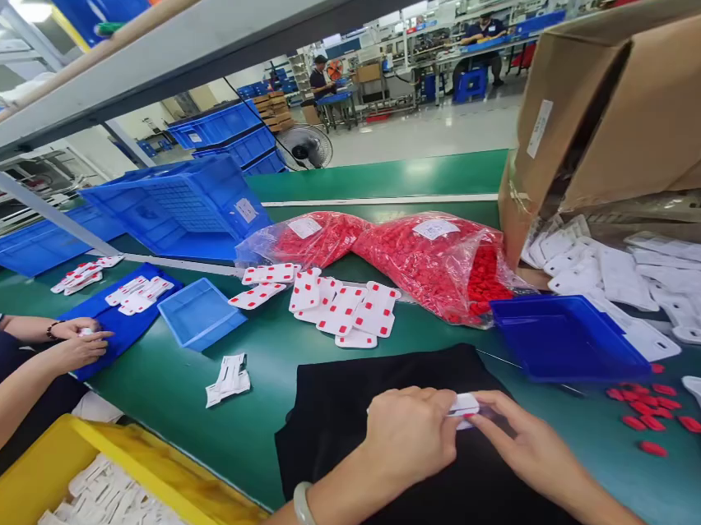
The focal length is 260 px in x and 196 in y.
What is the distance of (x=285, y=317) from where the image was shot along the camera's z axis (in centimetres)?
53.8

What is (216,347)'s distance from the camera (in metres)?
0.512

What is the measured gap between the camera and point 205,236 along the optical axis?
96.6 centimetres

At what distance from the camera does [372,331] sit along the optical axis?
469mm

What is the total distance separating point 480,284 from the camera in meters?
0.527

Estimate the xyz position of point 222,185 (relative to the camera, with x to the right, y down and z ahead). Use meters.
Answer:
(-0.301, -0.241, 0.558)

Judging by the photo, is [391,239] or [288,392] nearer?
[288,392]

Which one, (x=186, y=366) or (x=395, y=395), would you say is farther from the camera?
(x=186, y=366)

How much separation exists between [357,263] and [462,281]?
0.892 ft

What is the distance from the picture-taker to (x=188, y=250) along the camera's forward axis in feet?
3.072

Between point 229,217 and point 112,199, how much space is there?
48.6 cm

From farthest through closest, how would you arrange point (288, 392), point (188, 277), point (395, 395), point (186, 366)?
point (188, 277) → point (186, 366) → point (288, 392) → point (395, 395)

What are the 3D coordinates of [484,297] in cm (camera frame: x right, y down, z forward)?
(23.2, 8.0, 50.1)

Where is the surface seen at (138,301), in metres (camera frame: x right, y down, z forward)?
(-0.587, 0.145, 0.641)

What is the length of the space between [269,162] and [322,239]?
134.7cm

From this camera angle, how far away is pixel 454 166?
18.850 ft

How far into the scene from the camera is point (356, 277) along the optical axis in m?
0.597

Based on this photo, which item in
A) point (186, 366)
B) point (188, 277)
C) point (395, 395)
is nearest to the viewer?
point (395, 395)

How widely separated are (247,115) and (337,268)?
1494mm

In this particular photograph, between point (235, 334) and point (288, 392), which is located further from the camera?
point (235, 334)

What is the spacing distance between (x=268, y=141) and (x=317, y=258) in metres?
1.435

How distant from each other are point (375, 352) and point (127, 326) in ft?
2.085

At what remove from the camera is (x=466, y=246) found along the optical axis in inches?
18.23
